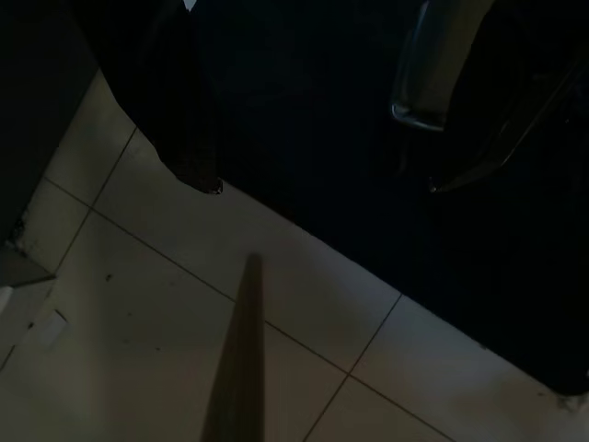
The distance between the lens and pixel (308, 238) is 65 cm.
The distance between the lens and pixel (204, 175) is 10 cm.
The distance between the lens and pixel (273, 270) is 66 cm.
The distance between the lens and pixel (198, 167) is 10 cm.
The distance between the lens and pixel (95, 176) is 70 cm.
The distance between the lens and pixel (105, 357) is 72 cm.
